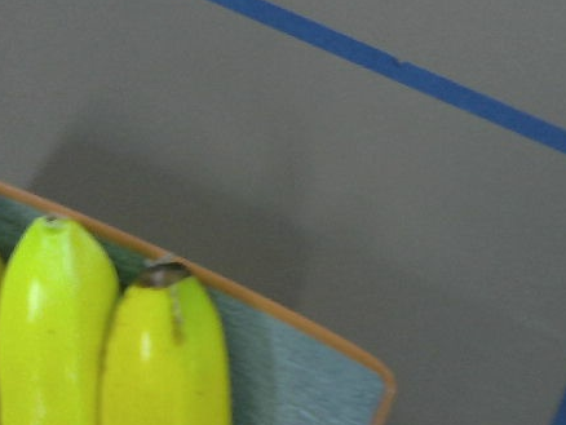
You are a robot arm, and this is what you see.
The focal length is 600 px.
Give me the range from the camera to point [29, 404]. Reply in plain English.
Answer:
Point [29, 404] appears at a camera distance of 7.6 inches.
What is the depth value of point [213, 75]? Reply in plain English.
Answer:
The image puts point [213, 75] at a depth of 10.6 inches.
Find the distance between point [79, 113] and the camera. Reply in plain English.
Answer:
The estimated depth of point [79, 113] from the camera is 10.7 inches.
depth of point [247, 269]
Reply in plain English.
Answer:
The image puts point [247, 269] at a depth of 10.6 inches.
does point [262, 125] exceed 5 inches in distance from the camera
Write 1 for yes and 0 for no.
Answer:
1
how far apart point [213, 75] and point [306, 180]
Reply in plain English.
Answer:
The distance separating point [213, 75] and point [306, 180] is roughly 2.5 inches.
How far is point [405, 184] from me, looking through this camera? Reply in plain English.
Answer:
In this image, the depth of point [405, 184] is roughly 10.6 inches.
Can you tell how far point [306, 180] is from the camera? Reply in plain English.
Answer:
In this image, the depth of point [306, 180] is roughly 10.6 inches.
